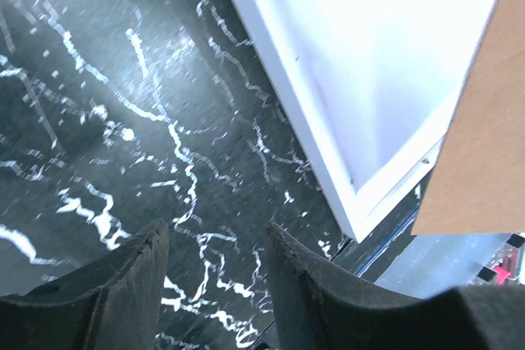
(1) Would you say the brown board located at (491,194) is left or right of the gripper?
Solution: From what I can see, right.
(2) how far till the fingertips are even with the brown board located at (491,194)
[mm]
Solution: 49 mm forward.
